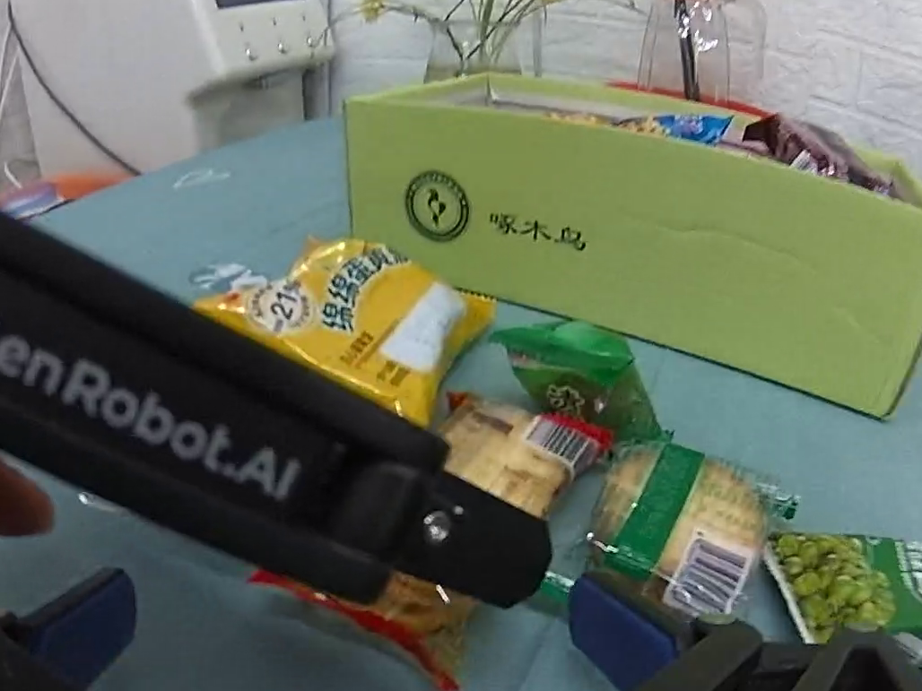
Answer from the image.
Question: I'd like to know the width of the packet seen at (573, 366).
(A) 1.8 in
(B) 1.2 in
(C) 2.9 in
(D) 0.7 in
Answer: (B) 1.2 in

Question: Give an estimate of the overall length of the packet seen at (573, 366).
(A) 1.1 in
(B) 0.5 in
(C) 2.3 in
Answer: (C) 2.3 in

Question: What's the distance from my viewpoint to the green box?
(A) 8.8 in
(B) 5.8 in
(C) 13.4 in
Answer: (A) 8.8 in

